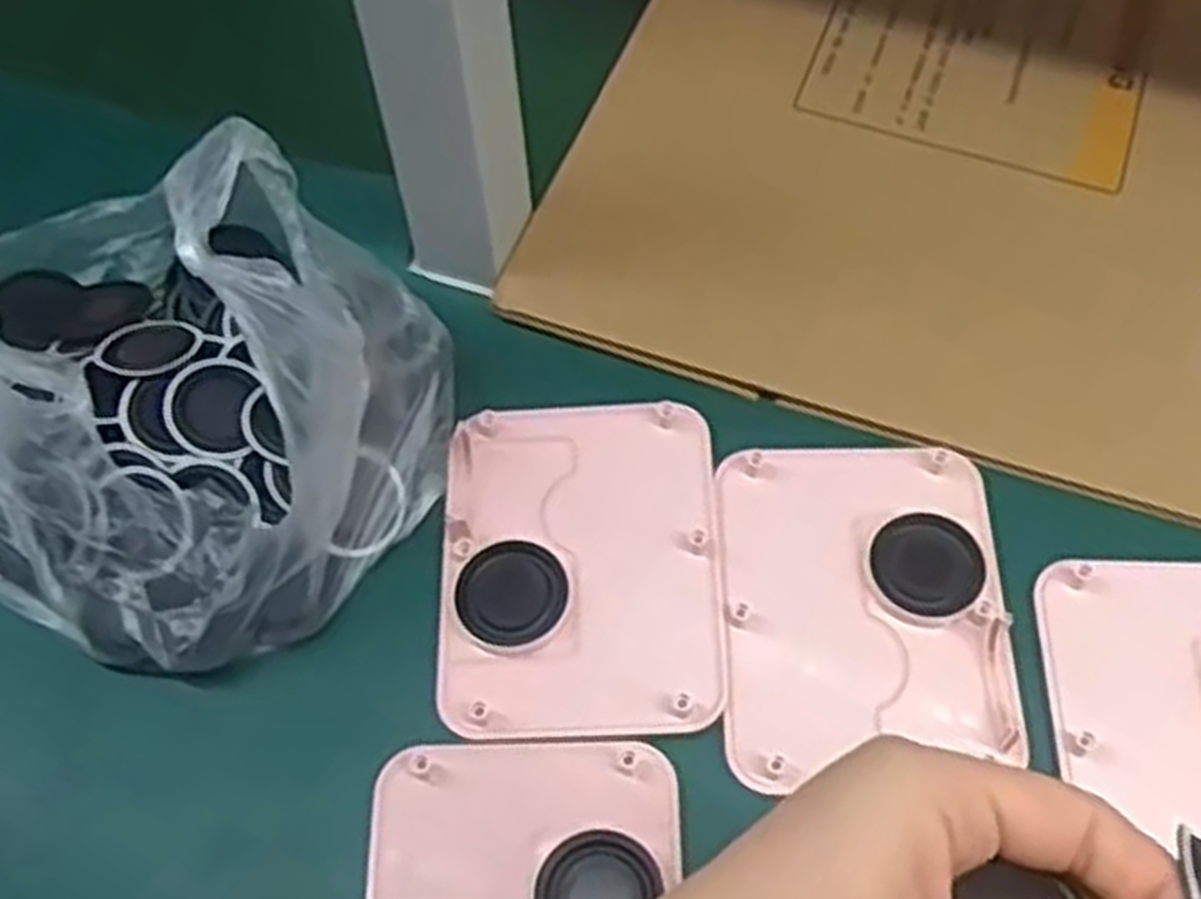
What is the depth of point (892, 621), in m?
0.414
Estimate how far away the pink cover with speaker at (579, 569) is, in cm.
42.9
